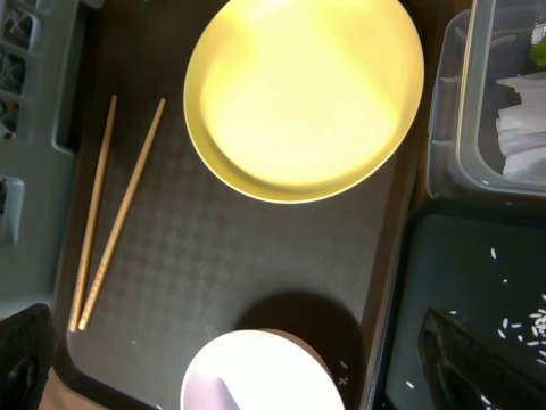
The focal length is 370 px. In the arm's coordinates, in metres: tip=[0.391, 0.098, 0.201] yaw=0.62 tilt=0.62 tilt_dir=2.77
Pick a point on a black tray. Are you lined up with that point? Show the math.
Black tray: pixel (452, 275)
Where the gripper would land if lowered vertically: (328, 268)
Error right in the picture ≈ 0.084 m
Error up in the picture ≈ -0.001 m
Picture right, in the arm's axes = (cos(yaw), sin(yaw)) = (cos(0.62), sin(0.62)) = (0.814, 0.581)
Picture up, in the arm's axes = (-sin(yaw), cos(yaw)) = (-0.581, 0.814)
Move = error right × picture right + error up × picture up = 0.084 × (0.814, 0.581) + (-0.001) × (-0.581, 0.814) = (0.069, 0.048) m
Goal = tip + move = (0.391, 0.098) + (0.069, 0.048) = (0.460, 0.146) m
Length of the move = √(0.069² + 0.048²) = 0.084 m
Lined up (within 0.02 m)? 0.084 ≥ 0.02, so no
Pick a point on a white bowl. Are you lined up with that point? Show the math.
White bowl: pixel (256, 370)
Where the gripper would land if lowered vertically: (328, 268)
Error right in the picture ≈ -0.058 m
Error up in the picture ≈ -0.084 m
Picture right, in the arm's axes = (cos(yaw), sin(yaw)) = (cos(0.62), sin(0.62)) = (0.814, 0.581)
Picture up, in the arm's axes = (-sin(yaw), cos(yaw)) = (-0.581, 0.814)
Move = error right × picture right + error up × picture up = -0.058 × (0.814, 0.581) + (-0.084) × (-0.581, 0.814) = (0.002, -0.102) m
Goal = tip + move = (0.391, 0.098) + (0.002, -0.102) = (0.393, -0.004) m
Length of the move = √(0.002² + (-0.102)²) = 0.102 m
Lined up (within 0.02 m)? 0.102 ≥ 0.02, so no
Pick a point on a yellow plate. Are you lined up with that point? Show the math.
Yellow plate: pixel (305, 78)
Where the gripper would land if lowered vertically: (328, 268)
Error right in the picture ≈ -0.017 m
Error up in the picture ≈ 0.153 m
Picture right, in the arm's axes = (cos(yaw), sin(yaw)) = (cos(0.62), sin(0.62)) = (0.814, 0.581)
Picture up, in the arm's axes = (-sin(yaw), cos(yaw)) = (-0.581, 0.814)
Move = error right × picture right + error up × picture up = -0.017 × (0.814, 0.581) + 0.153 × (-0.581, 0.814) = (-0.103, 0.115) m
Goal = tip + move = (0.391, 0.098) + (-0.103, 0.115) = (0.288, 0.213) m
Length of the move = √((-0.103)² + 0.115²) = 0.154 m
Lined up (within 0.02 m)? 0.154 ≥ 0.02, so no
